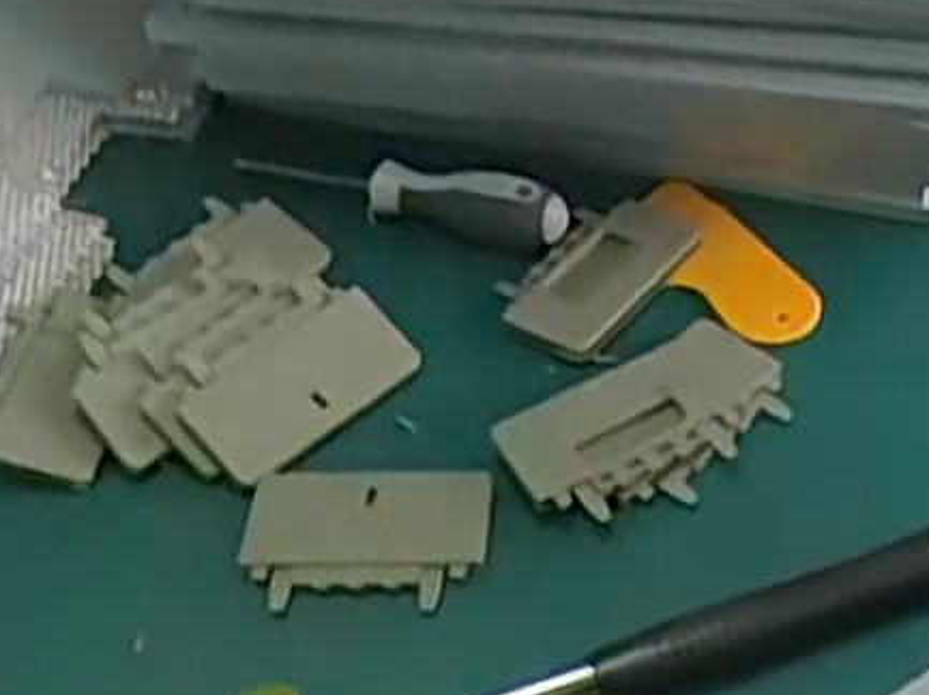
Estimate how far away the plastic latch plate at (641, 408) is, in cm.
56.9
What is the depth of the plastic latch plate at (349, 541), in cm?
54.9
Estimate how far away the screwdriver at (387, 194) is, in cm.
66.0
